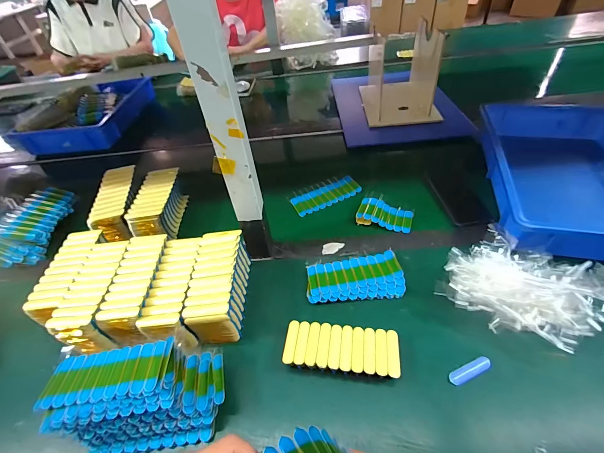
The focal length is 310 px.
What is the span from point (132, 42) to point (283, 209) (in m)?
1.673

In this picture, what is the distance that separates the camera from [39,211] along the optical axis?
0.687m

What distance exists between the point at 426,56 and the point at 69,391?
1065mm

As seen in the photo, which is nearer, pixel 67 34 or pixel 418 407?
pixel 418 407

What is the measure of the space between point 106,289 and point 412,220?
1.788ft

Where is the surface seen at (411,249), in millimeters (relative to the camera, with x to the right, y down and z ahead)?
(200, 41, 572)

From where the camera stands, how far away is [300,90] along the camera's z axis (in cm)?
144.8

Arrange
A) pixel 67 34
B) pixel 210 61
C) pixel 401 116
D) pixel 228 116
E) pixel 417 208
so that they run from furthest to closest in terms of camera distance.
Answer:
pixel 67 34 → pixel 401 116 → pixel 417 208 → pixel 228 116 → pixel 210 61

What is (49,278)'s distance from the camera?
0.500 metres

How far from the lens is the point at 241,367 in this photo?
0.455 metres

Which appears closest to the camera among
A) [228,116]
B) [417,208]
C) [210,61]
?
[210,61]

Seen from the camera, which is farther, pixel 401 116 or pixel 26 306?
pixel 401 116

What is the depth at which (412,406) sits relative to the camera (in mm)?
396

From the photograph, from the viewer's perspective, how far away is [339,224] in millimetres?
637

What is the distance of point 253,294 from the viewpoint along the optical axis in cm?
53.4

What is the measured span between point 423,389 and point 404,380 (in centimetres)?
2.5

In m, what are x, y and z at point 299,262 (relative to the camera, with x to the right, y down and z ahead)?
(-0.004, 0.066, 0.567)

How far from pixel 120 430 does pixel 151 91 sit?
45.97 inches

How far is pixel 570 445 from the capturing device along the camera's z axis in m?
0.357

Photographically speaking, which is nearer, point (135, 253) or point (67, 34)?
point (135, 253)

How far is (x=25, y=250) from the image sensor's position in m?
0.630

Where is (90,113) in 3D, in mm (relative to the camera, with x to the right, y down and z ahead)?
(-647, -346, 956)

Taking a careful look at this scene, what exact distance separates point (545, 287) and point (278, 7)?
4.296 ft
